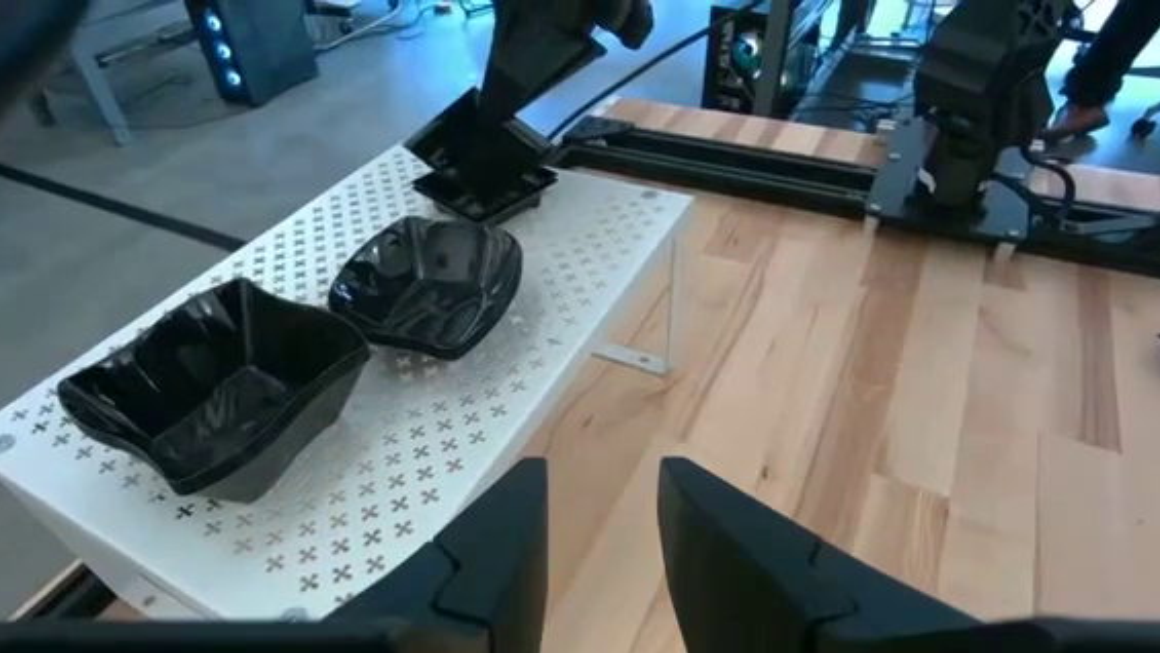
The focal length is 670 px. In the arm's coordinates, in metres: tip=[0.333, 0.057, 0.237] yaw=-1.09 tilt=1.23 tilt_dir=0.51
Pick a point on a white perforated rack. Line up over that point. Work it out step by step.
White perforated rack: at (198, 555)
Going straight down, the gripper lands: below the picture
Error right in the picture ≈ -0.143 m
Error up in the picture ≈ 0.067 m
Picture right, in the arm's axes = (cos(yaw), sin(yaw)) = (cos(-1.09), sin(-1.09)) = (0.462, -0.887)
Picture up, in the arm's axes = (-sin(yaw), cos(yaw)) = (0.887, 0.462)
Move = error right × picture right + error up × picture up = -0.143 × (0.462, -0.887) + 0.067 × (0.887, 0.462) = (-0.007, 0.158) m
Goal = tip + move = (0.333, 0.057) + (-0.007, 0.158) = (0.326, 0.215) m
Length of the move = √((-0.007)² + 0.158²) = 0.158 m
Lined up already (within 0.02 m)? 0.158 ≥ 0.02, so no
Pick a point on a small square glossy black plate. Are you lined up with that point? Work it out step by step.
Small square glossy black plate: at (210, 399)
Going straight down, the gripper lands: below the picture
Error right in the picture ≈ -0.161 m
Error up in the picture ≈ 0.137 m
Picture right, in the arm's axes = (cos(yaw), sin(yaw)) = (cos(-1.09), sin(-1.09)) = (0.462, -0.887)
Picture up, in the arm's axes = (-sin(yaw), cos(yaw)) = (0.887, 0.462)
Move = error right × picture right + error up × picture up = -0.161 × (0.462, -0.887) + 0.137 × (0.887, 0.462) = (0.047, 0.206) m
Goal = tip + move = (0.333, 0.057) + (0.047, 0.206) = (0.380, 0.263) m
Length of the move = √(0.047² + 0.206²) = 0.211 m
Lined up (within 0.02 m)? 0.211 ≥ 0.02, so no
